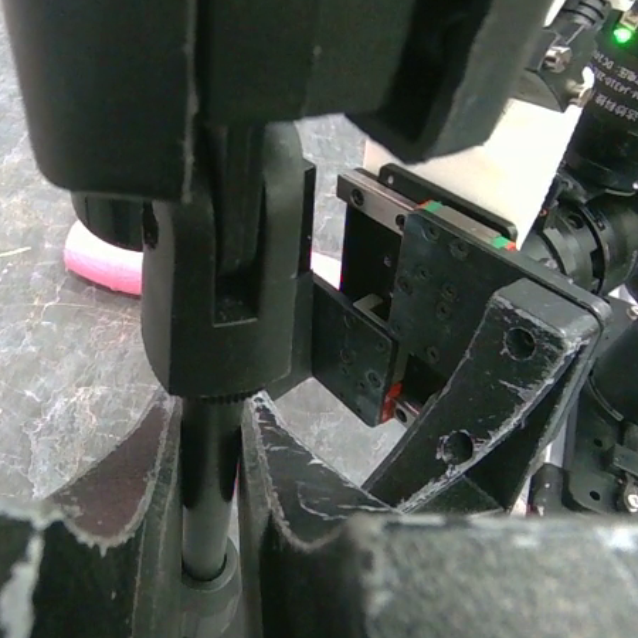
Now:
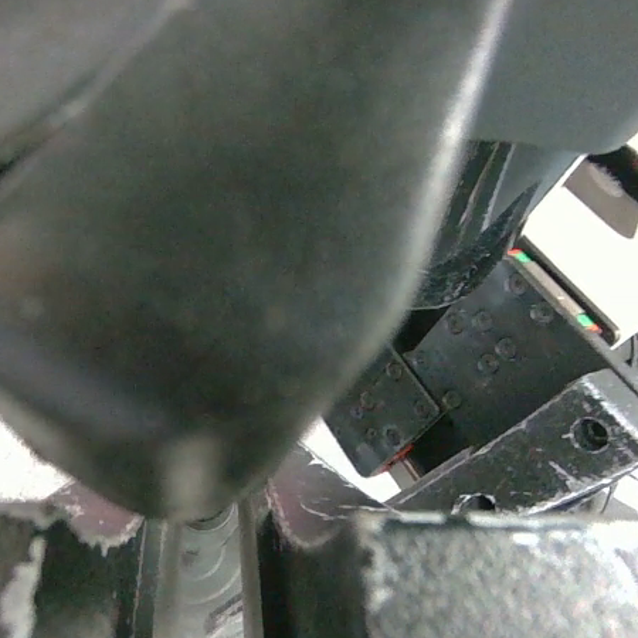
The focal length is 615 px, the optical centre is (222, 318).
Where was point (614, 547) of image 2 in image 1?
on the gripper
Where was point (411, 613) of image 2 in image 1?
on the gripper
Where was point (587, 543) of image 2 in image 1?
on the gripper
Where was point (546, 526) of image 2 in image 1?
on the gripper
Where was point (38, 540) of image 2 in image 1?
on the gripper
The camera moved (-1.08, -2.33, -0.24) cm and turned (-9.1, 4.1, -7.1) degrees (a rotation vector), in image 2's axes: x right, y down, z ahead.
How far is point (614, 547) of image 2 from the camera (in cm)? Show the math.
Same point in image 1: it moves with the camera, so can't triangulate
Depth: about 3.3 cm
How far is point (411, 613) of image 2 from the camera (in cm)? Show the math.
Same point in image 1: it moves with the camera, so can't triangulate
Depth: about 3.1 cm
